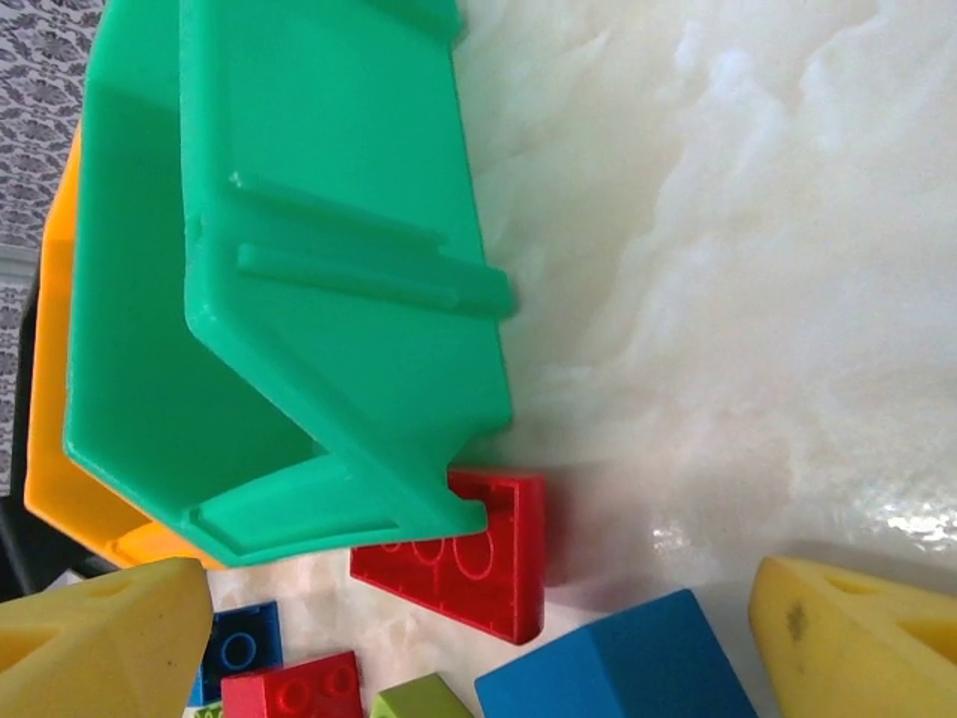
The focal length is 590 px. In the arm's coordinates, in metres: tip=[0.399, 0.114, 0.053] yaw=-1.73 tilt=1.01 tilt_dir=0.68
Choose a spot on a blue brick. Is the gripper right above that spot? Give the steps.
Blue brick: pixel (628, 673)
Going straight down, the gripper lands at: (637, 557)
Gap right in the image ~ 0.014 m
Gap up in the image ~ -0.013 m
Image right, in the arm's axes = (cos(yaw), sin(yaw)) = (cos(-1.73), sin(-1.73)) = (-0.159, -0.987)
Image up, in the arm's axes = (-sin(yaw), cos(yaw)) = (0.987, -0.159)
Move = gap right * image right + gap up * image up = 0.014 * (-0.159, -0.987) + (-0.013) * (0.987, -0.159) = (-0.015, -0.012) m
Goal = tip + move = (0.399, 0.114) + (-0.015, -0.012) = (0.384, 0.102) m
Length of the move = sqrt((-0.015)**2 + (-0.012)**2) = 0.019 m
Lined up (within 0.02 m)? 0.019 < 0.02, so yes
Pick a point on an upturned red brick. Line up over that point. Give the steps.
Upturned red brick: pixel (494, 561)
Going straight down, the gripper lands at: (637, 557)
Gap right in the image ~ -0.022 m
Gap up in the image ~ -0.002 m
Image right, in the arm's axes = (cos(yaw), sin(yaw)) = (cos(-1.73), sin(-1.73)) = (-0.159, -0.987)
Image up, in the arm's axes = (-sin(yaw), cos(yaw)) = (0.987, -0.159)
Move = gap right * image right + gap up * image up = -0.022 * (-0.159, -0.987) + (-0.002) * (0.987, -0.159) = (0.002, 0.022) m
Goal = tip + move = (0.399, 0.114) + (0.002, 0.022) = (0.401, 0.136) m
Length of the move = sqrt(0.002**2 + 0.022**2) = 0.022 m
Lined up already (within 0.02 m)? 0.022 >= 0.02, so no
